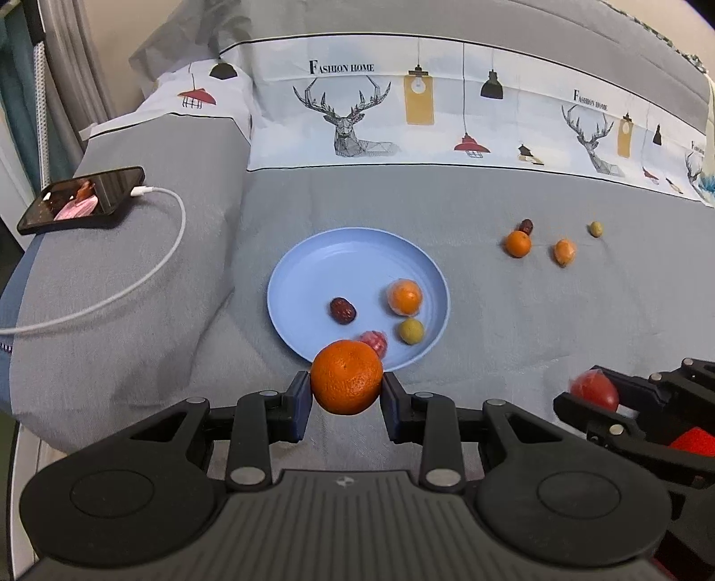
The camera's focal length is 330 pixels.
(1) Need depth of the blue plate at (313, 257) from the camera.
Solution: 39.6 cm
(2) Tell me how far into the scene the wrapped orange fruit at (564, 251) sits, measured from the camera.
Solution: 40.2 cm
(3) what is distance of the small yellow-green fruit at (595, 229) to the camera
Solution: 44.7 cm
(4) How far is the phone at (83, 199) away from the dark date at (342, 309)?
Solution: 29.2 cm
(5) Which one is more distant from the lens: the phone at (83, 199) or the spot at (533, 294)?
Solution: the spot at (533, 294)
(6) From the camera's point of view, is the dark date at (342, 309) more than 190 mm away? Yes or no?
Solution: yes
